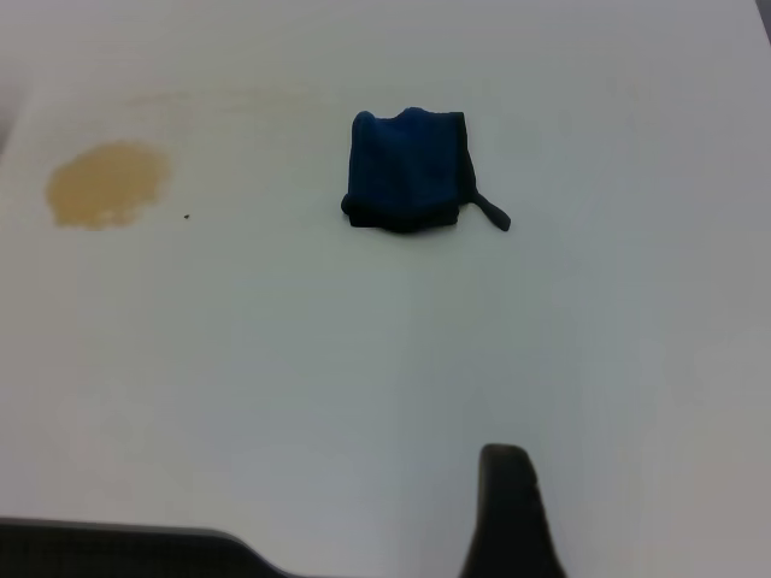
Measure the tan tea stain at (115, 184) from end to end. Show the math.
Physical span ≈ 9.8 cm
Endpoints: (47, 196), (168, 176)
Span in pixels = √((168 - 47)² + (196 - 176)²) = 123 px
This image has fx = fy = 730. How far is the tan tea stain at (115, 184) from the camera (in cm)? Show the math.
Distance = focal length × physical span / span in pixels = 730 × 9.8 / 123 = 58.2 cm
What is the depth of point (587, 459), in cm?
48.3
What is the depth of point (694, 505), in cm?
46.7
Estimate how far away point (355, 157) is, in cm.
60.1
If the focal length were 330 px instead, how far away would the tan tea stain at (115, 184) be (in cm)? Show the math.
Distance = focal length × physical span / span in pixels = 330 × 9.8 / 123 = 26.3 cm
